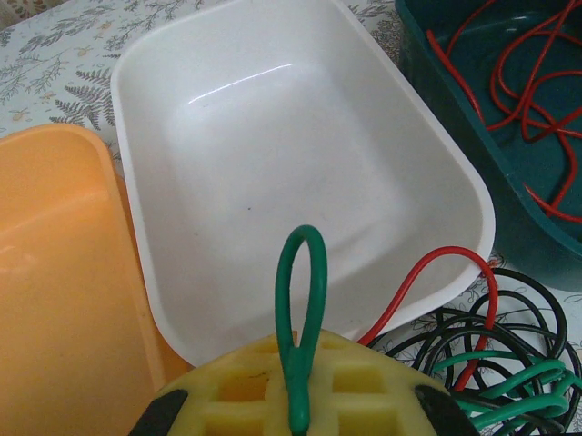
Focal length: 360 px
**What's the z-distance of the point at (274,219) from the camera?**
In camera coordinates, the point at (274,219) has a depth of 9 inches.

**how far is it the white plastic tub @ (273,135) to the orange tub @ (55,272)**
Going straight from the white plastic tub @ (273,135) to the orange tub @ (55,272) covers 7 inches.

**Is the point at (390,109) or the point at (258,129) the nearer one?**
Comparing how far the point at (390,109) and the point at (258,129) are from the camera, the nearer is the point at (390,109).

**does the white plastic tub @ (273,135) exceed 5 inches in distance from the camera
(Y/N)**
Y

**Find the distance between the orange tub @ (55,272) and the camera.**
The orange tub @ (55,272) sits 9 inches from the camera.

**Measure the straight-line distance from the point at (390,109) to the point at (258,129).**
Going straight from the point at (390,109) to the point at (258,129) covers 4 inches.

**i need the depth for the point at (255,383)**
The camera sees the point at (255,383) at a depth of 3 inches.

